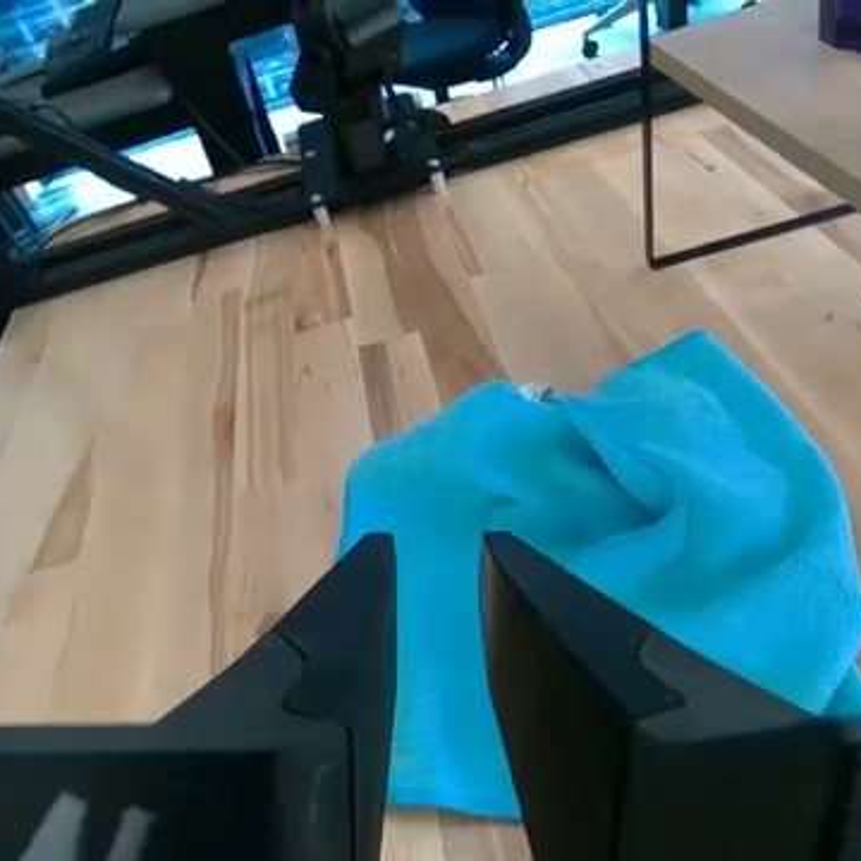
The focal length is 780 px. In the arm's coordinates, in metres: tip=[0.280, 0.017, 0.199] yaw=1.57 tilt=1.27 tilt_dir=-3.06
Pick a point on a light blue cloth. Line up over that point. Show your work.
Light blue cloth: pixel (646, 551)
Spot straight below the gripper: below the image
Offset right in the image: about 0.059 m
Offset up in the image: about 0.143 m
Image right, in the arm's axes = (cos(yaw), sin(yaw)) = (cos(1.57), sin(1.57)) = (0.001, 1.000)
Image up, in the arm's axes = (-sin(yaw), cos(yaw)) = (-1.000, 0.001)
Move = offset right * image right + offset up * image up = 0.059 * (0.001, 1.000) + 0.143 * (-1.000, 0.001) = (-0.143, 0.059) m
New position = tip + move = (0.280, 0.017) + (-0.143, 0.059) = (0.137, 0.076) m
Length of the move = sqrt((-0.143)^2 + 0.059^2) = 0.155 m
Lined up already (within 0.02 m)? 0.155 >= 0.02, so no
